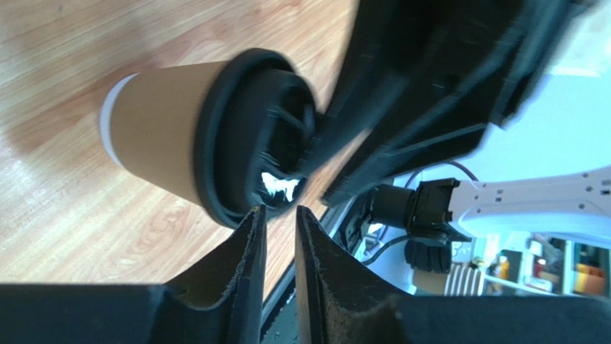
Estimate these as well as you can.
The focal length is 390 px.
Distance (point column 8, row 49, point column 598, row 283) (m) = 4.896
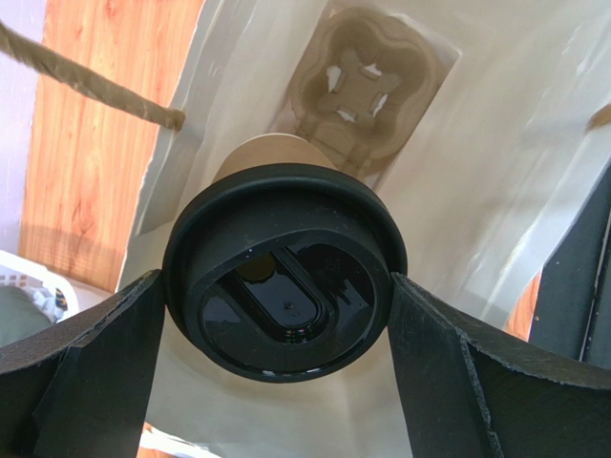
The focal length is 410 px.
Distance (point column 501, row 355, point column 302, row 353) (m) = 0.076
